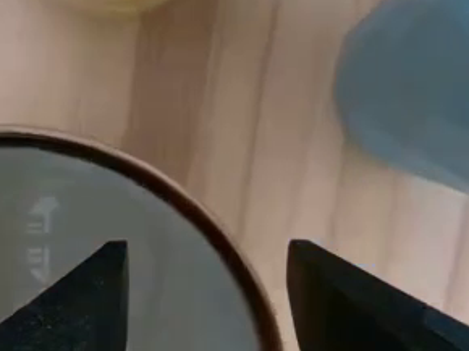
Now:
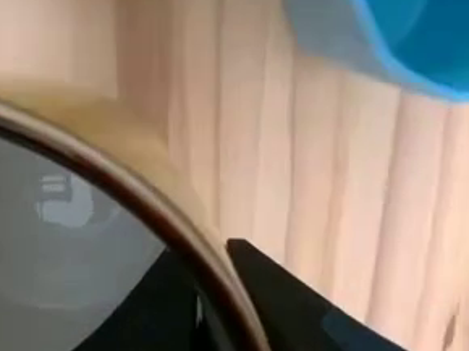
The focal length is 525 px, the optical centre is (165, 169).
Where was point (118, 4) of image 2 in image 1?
[139, 59]
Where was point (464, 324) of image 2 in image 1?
out of view
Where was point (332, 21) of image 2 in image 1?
[428, 104]
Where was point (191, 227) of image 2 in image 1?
moved
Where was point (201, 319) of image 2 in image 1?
on the gripper
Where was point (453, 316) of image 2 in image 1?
out of view
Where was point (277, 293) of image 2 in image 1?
on the gripper
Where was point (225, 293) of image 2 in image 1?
on the gripper
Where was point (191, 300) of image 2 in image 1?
on the gripper
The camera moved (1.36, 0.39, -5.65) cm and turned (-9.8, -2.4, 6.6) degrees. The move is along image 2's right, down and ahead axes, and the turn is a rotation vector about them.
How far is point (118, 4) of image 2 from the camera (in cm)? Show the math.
Same point in image 1: (139, 59)
Lens distortion: small
Corrected for the turn = (139, 59) rotated by (9.8, 2.4, -6.6) degrees = (142, -36)
Parallax in y = -36 - 4 = -40 px
Pixels from centre = -36 - 169 = -205 px
Depth = (focal length × move down - pixels from centre × move ahead) / parallax = (525 × 0.39 - (-205) × (-5.65)) / (-40) = (204.75 - 1158.25) / (-40) = -953.5 / (-40) = 23.8 cm
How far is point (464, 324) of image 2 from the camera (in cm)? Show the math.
Same point in image 1: out of view, so can't triangulate
Depth by eye ≈ 31.1 cm
